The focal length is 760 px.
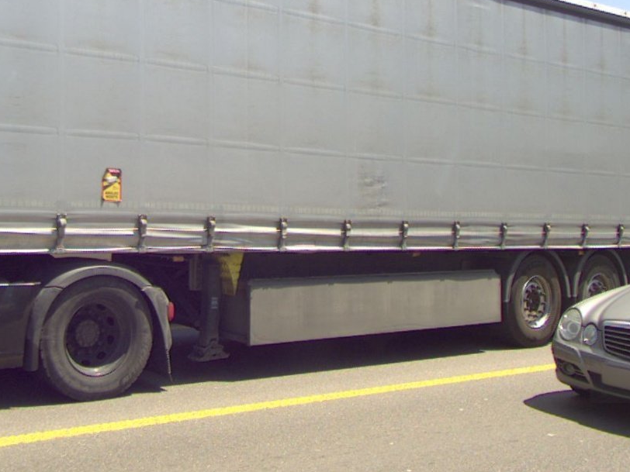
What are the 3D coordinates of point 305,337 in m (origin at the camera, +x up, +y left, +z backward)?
(-1.11, 0.13, -8.88)

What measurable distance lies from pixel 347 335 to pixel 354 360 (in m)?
1.33

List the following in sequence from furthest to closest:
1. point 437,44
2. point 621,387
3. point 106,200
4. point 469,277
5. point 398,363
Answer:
point 469,277 > point 437,44 > point 398,363 > point 621,387 > point 106,200

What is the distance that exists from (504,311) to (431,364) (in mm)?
1801

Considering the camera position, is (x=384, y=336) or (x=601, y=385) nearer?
(x=601, y=385)

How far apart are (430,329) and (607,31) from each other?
4.23m

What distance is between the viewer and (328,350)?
8150mm

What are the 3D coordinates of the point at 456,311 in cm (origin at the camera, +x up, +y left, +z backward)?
(-79, -149, -883)

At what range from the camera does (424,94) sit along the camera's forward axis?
8238mm

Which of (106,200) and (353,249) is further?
(353,249)

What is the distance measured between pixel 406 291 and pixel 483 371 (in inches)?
42.6

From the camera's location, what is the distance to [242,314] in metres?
7.98

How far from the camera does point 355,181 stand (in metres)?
7.60

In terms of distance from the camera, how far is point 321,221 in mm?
7348

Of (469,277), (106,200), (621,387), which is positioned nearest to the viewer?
(106,200)

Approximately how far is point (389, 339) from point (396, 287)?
120 cm

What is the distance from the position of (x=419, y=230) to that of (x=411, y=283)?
54 centimetres

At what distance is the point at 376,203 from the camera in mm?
7766

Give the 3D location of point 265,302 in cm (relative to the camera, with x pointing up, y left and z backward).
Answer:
(-59, 46, -712)

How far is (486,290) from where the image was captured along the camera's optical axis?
29.9 ft

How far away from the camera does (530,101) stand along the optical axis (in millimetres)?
9433

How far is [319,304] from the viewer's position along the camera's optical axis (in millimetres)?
7366
